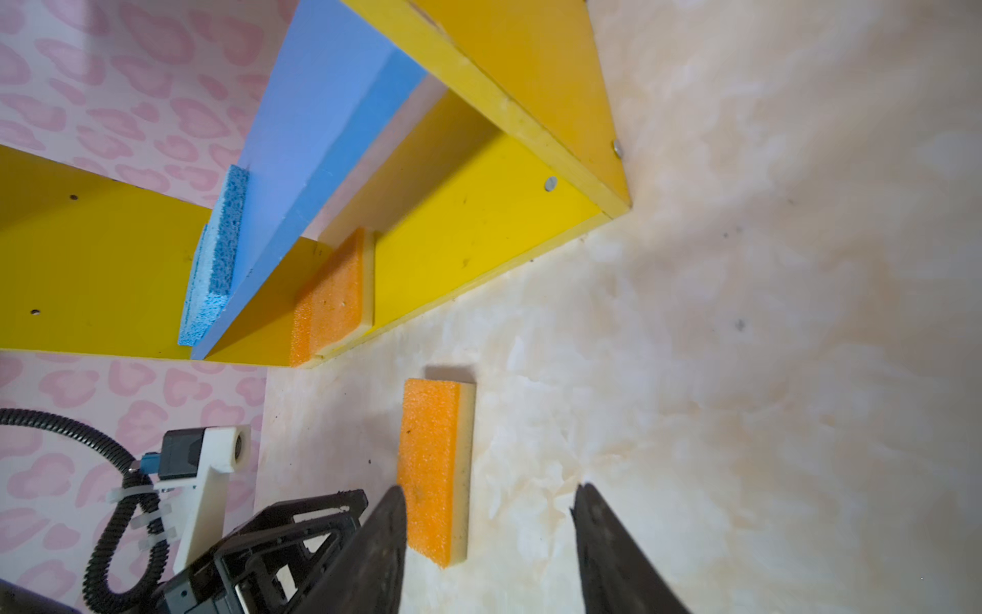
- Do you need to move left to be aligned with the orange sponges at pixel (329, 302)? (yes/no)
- Yes.
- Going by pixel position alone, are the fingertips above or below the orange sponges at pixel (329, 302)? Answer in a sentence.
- The fingertips appear below the orange sponges at pixel (329, 302) in the image.
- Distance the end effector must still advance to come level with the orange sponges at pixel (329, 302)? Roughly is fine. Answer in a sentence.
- Ignoring sideways offset, the orange sponges at pixel (329, 302) is ahead of the fingertips along the gripper's axis by 13 in.
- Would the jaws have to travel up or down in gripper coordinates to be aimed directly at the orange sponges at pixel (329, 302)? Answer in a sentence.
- In the gripper frame, the vertical direction toward the orange sponges at pixel (329, 302) is down.
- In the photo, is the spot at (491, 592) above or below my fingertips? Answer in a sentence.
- The spot at (491, 592) appears below the fingertips in the photo.
